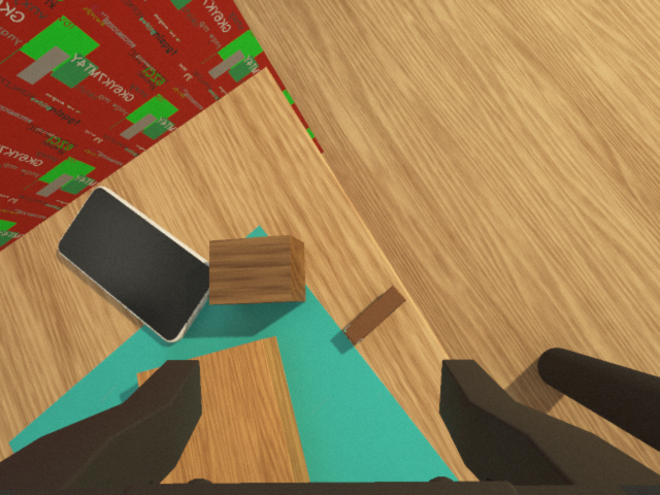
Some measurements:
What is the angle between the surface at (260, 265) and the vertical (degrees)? 90
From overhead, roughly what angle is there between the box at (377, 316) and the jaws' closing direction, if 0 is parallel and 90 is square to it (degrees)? 42
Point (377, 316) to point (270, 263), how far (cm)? 9.3
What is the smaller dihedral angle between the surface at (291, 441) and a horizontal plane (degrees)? 90
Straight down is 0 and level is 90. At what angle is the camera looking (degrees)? 14
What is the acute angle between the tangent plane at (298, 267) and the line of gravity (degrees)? 0
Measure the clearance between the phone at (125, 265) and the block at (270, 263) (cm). 1.1
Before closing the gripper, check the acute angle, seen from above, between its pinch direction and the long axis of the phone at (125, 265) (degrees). 34
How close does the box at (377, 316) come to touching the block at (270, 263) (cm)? 4.1
